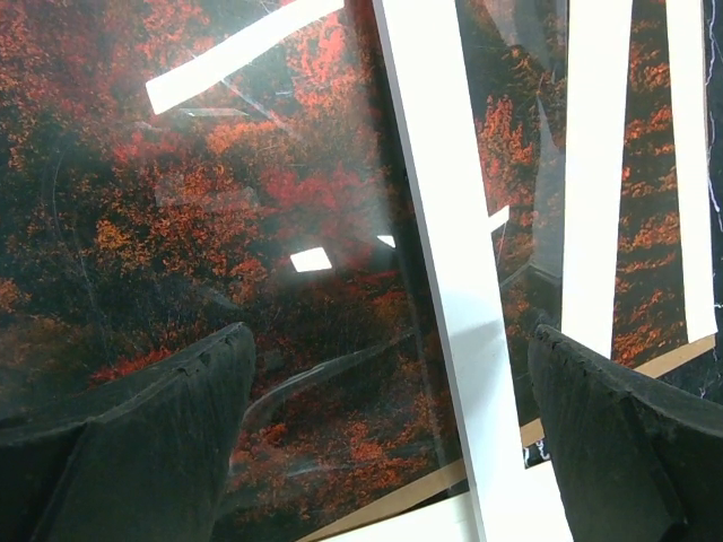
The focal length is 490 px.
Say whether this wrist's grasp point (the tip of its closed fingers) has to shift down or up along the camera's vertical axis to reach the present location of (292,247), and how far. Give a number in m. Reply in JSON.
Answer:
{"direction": "up", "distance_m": 0.026}

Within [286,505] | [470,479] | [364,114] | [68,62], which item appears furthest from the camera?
[470,479]

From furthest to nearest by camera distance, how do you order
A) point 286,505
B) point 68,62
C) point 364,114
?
point 286,505 → point 364,114 → point 68,62

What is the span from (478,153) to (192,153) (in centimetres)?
9.0

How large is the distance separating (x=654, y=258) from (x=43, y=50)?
0.22 m

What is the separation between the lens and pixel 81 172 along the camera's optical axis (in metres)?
0.13

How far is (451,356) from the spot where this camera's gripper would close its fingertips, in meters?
0.04

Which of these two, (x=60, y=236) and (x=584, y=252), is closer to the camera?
(x=60, y=236)

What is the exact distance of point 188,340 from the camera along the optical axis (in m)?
0.15

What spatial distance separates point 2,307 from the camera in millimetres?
135

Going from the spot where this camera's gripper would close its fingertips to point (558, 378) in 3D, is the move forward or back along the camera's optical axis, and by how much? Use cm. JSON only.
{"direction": "back", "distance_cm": 3.1}

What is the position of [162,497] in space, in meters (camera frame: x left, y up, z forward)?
(0.038, -0.043, 0.094)

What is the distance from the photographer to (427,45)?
14.9cm

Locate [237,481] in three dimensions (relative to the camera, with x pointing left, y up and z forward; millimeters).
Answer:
(41, -70, 165)

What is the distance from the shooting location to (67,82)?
0.13 metres

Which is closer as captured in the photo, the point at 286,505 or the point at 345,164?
the point at 345,164

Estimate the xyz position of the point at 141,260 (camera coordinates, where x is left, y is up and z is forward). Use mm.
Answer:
(61, 3, 141)

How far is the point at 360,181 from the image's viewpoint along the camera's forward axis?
154 mm

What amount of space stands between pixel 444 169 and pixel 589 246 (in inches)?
2.80

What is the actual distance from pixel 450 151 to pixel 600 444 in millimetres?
100

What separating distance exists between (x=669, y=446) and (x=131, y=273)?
0.13 metres

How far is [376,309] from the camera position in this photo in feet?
0.54

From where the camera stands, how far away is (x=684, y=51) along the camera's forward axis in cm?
17.9

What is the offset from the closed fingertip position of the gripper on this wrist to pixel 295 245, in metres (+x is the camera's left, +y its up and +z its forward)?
(0.029, 0.027, 0.003)

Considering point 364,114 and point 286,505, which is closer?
point 364,114

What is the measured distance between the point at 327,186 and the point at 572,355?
85 millimetres

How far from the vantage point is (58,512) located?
0.07 meters
